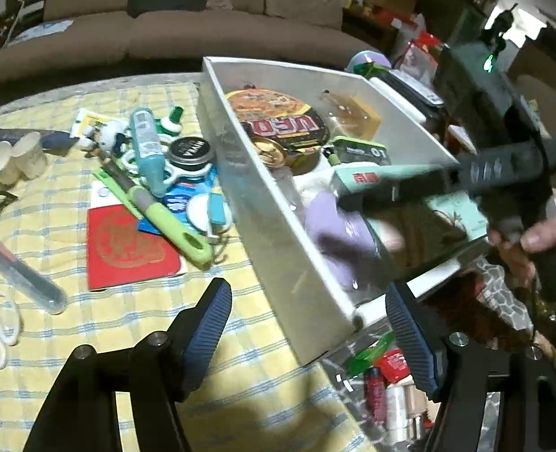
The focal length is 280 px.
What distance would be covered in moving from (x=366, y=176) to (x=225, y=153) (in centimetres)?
15.8

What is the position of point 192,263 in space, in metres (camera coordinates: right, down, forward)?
(-0.083, 0.036, 0.259)

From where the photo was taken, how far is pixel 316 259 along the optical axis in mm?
168

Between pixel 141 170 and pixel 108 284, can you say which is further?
pixel 141 170

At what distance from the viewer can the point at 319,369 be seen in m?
0.222

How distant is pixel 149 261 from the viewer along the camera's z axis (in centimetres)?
24.6

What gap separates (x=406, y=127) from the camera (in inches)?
16.29

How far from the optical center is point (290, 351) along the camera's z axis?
228 mm

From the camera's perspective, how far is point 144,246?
25.4 cm

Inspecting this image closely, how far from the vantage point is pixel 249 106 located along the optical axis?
37.7cm

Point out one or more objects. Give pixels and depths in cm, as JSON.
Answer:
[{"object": "noodle bowl", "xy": [278, 122], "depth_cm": 36.7}, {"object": "gold-lidded jar", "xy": [270, 152], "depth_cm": 30.2}, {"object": "white bin", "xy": [273, 228], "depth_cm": 20.8}, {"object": "yellow block", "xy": [355, 113], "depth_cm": 43.2}, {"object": "yellow checked cloth", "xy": [84, 328], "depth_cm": 18.9}, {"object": "red booklet", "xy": [129, 246], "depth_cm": 24.9}]

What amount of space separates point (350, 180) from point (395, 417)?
0.244 metres

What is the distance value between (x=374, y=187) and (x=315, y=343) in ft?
0.381

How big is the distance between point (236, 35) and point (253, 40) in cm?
7.4

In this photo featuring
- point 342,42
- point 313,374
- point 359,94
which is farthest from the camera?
point 342,42

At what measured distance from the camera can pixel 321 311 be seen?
0.171 m

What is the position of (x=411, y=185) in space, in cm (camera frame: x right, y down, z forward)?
(7.3, -2.2, 14.0)

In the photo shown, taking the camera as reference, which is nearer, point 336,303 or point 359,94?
point 336,303
